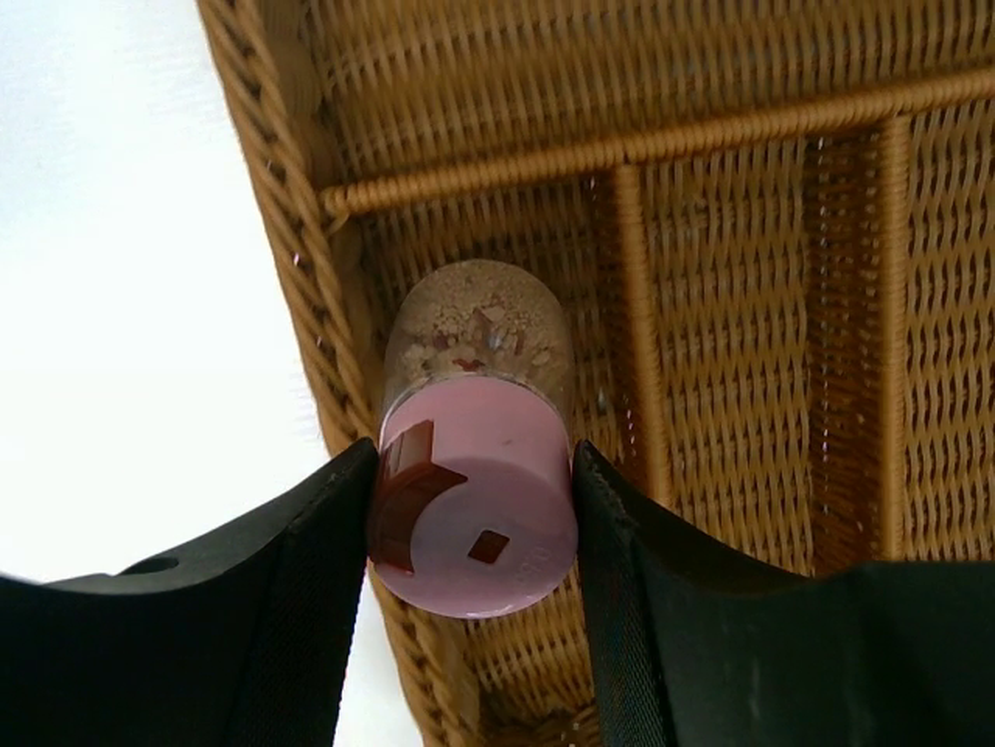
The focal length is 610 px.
Prompt: What distance is the condiment bottle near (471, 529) from the camera at?
A. 7 cm B. 12 cm C. 21 cm
Response: B

